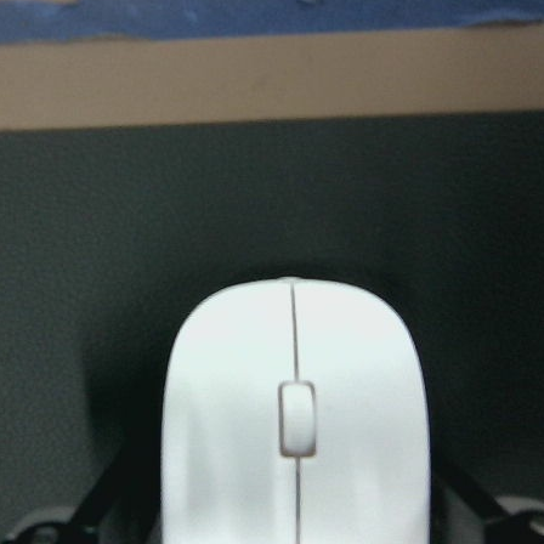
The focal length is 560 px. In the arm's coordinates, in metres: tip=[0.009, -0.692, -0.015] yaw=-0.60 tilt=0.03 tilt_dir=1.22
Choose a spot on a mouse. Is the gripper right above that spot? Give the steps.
Mouse: at (294, 425)
Going straight down, the gripper lands at: (272, 455)
Offset right in the image ≈ 0.003 m
Offset up in the image ≈ 0.024 m
Image right, in the arm's axes = (cos(yaw), sin(yaw)) = (cos(-0.60), sin(-0.60)) = (0.825, -0.565)
Image up, in the arm's axes = (-sin(yaw), cos(yaw)) = (0.565, 0.825)
Move = offset right × image right + offset up × image up = 0.003 × (0.825, -0.565) + 0.024 × (0.565, 0.825) = (0.016, 0.018) m
Goal = tip + move = (0.009, -0.692) + (0.016, 0.018) = (0.025, -0.674) m
Length of the move = √(0.016² + 0.018²) = 0.024 m
Lined up (within 0.02 m)? 0.024 ≥ 0.02, so no
